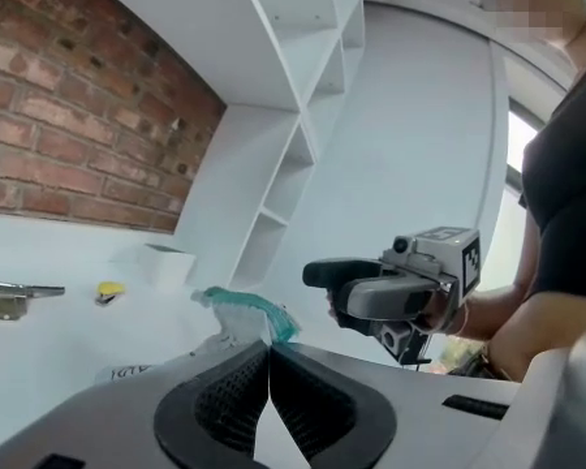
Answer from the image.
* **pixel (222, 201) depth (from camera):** 477 millimetres.
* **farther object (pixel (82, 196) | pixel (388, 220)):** Pixel (388, 220).
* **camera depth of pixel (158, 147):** 444 millimetres.
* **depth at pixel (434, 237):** 207 millimetres.
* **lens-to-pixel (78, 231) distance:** 255 millimetres.
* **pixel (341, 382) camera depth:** 63 millimetres.
